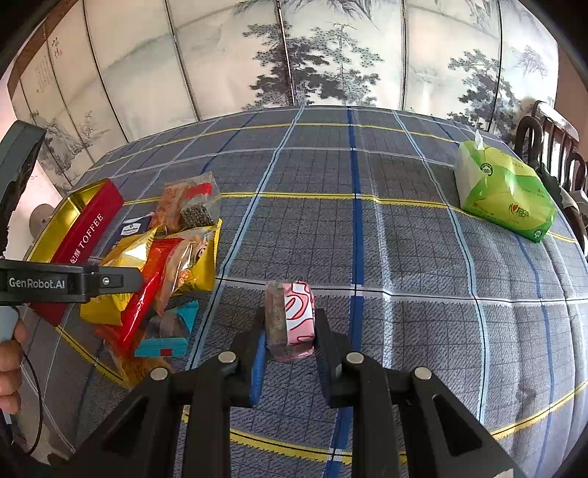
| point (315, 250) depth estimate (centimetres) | 18.3 |
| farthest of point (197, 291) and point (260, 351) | point (197, 291) |
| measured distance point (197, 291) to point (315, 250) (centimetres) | 10.2 |
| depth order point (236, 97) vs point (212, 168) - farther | point (236, 97) |
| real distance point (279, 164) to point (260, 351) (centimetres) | 24.5 |
